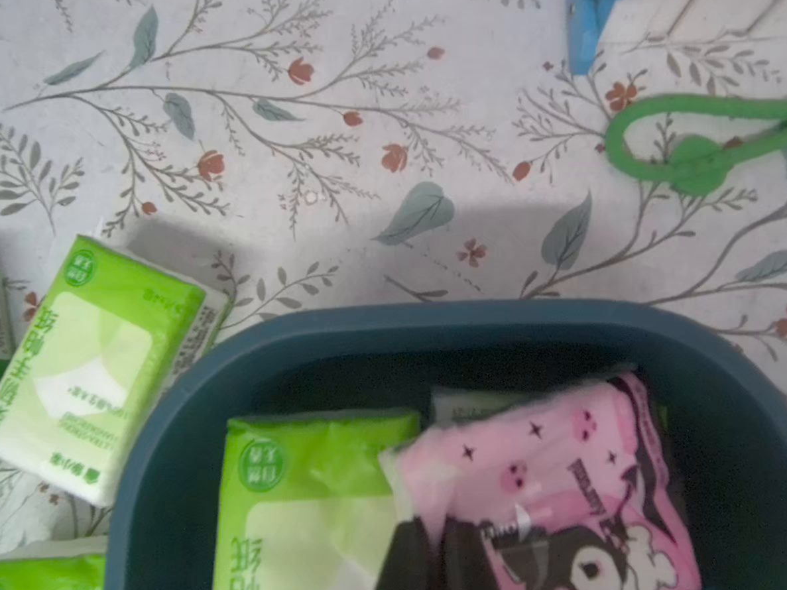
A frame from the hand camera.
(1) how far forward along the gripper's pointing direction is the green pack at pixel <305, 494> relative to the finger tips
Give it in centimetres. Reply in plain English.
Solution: 1.3 cm.
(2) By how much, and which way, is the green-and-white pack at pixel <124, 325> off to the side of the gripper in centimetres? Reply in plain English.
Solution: About 10.5 cm left.
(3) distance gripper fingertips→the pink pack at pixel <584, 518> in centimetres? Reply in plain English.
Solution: Approximately 3.2 cm.
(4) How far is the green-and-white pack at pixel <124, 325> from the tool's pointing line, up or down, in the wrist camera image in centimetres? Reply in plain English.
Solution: It's 1.3 cm up.
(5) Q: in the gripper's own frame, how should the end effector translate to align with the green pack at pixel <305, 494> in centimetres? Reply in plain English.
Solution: Translate 3.2 cm left and 0.1 cm up.
